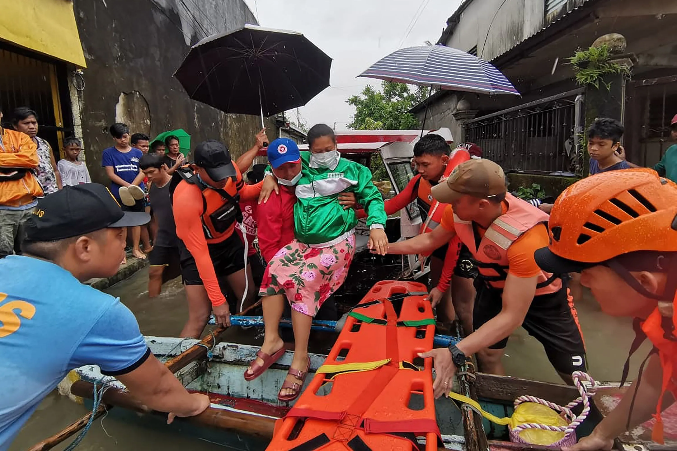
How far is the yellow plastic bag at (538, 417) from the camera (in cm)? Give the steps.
Edges: (513, 413), (563, 436)
True span ≈ 27.8 cm
Span in pixels = √((563 − 513)² + (436 − 413)²) = 55 px
Focal length ≈ 390 px
Depth = focal length × true span / span in pixels = 390 × 27.8 / 55 = 197.1 cm
